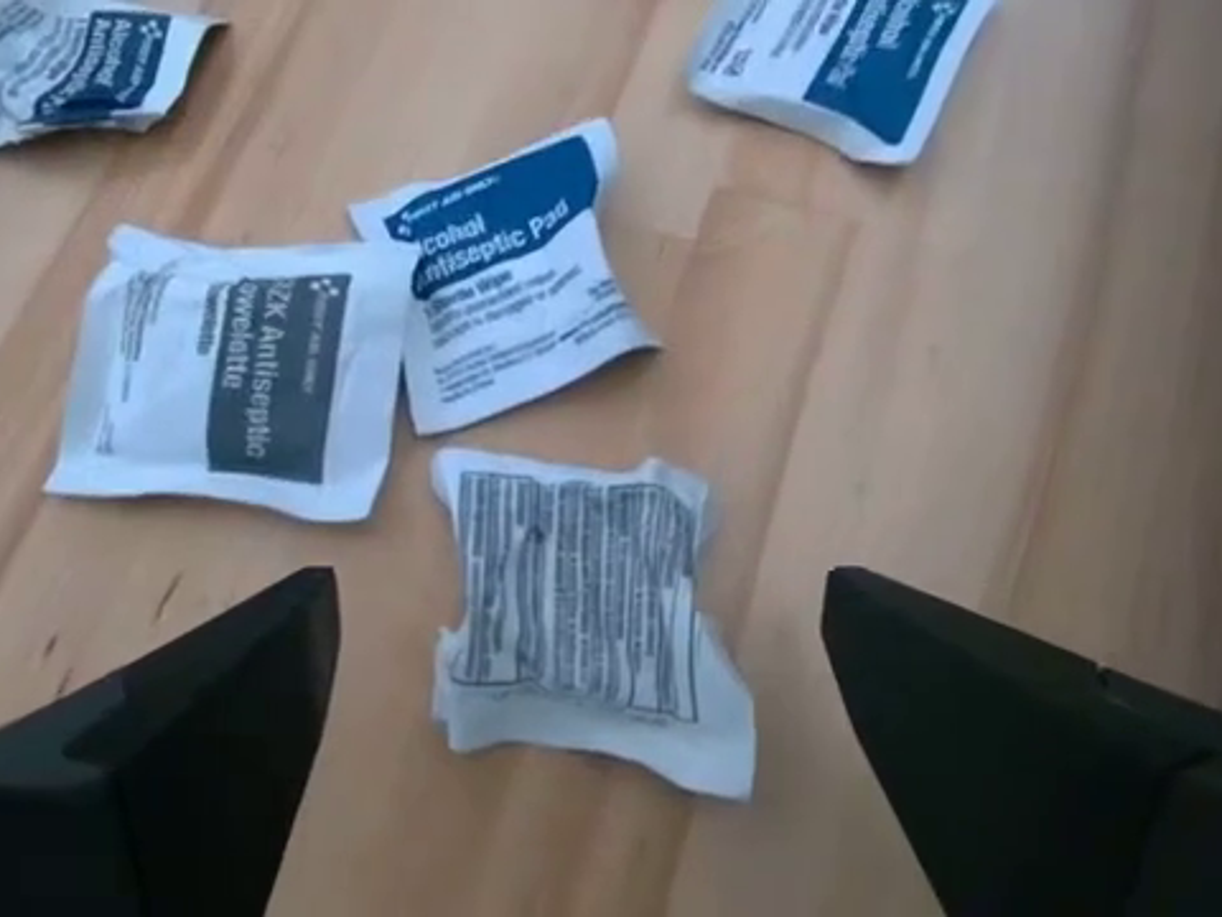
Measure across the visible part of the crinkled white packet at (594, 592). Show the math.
Real span ≈ 4.2 cm
Edges: (594, 469), (594, 752)
Apparent span = 752 − 469 = 283 px
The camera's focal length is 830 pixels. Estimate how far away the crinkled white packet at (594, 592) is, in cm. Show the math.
Distance from the camera = focal length × real span ÷ apparent span = 830 × 4.2 ÷ 283 = 12.3 cm
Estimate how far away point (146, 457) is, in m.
0.14
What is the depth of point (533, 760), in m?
0.12
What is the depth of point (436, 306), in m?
0.14
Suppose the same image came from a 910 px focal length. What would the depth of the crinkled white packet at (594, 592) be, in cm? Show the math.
Distance from the camera = focal length × real span ÷ apparent span = 910 × 4.2 ÷ 283 = 13.5 cm
